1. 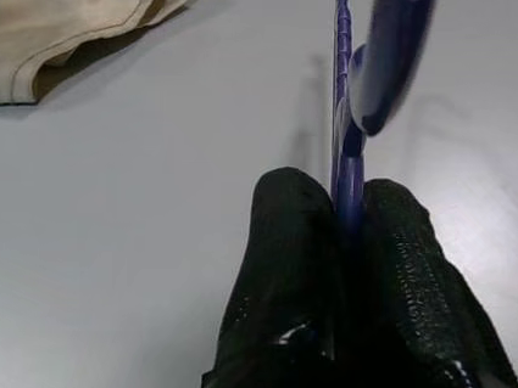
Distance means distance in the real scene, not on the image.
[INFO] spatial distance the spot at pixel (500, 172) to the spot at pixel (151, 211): 16.7 centimeters.
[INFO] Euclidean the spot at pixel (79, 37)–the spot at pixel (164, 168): 13.3 centimeters.
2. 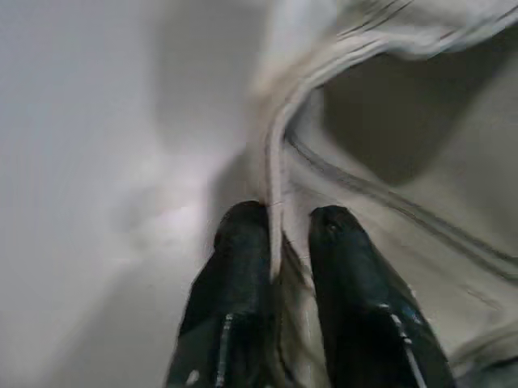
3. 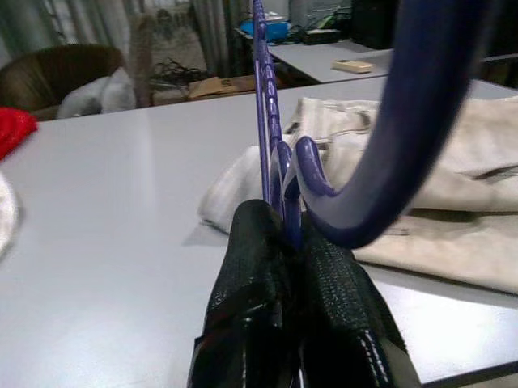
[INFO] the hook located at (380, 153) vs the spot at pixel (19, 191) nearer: The hook located at (380, 153).
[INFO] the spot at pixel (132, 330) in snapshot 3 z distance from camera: 24.3 centimeters.
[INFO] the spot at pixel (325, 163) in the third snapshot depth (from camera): 32.3 centimeters.
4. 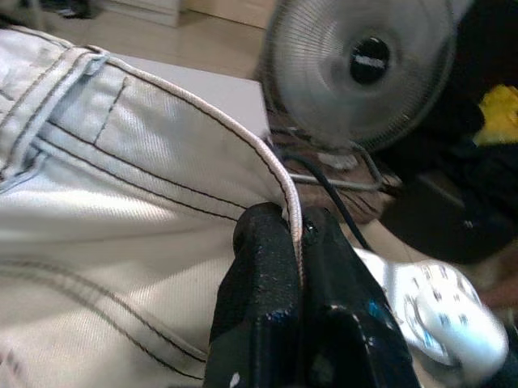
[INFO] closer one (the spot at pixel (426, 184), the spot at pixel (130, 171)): The spot at pixel (130, 171).
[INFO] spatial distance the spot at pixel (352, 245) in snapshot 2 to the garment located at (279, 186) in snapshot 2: 2.7 centimeters.
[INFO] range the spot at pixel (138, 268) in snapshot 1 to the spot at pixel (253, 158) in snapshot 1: 7.9 centimeters.
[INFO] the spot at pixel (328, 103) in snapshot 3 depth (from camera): 57.9 centimeters.
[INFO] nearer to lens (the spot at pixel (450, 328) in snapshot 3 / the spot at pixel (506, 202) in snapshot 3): The spot at pixel (450, 328) in snapshot 3.
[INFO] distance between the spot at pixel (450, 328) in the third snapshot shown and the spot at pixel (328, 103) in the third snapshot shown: 43.3 centimeters.
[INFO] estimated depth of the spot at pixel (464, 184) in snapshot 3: 29.9 centimeters.
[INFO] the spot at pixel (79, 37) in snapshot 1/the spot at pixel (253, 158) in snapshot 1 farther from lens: The spot at pixel (79, 37) in snapshot 1.
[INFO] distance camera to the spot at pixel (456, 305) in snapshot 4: 20.9 centimeters.
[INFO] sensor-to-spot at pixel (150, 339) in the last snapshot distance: 10.9 centimeters.
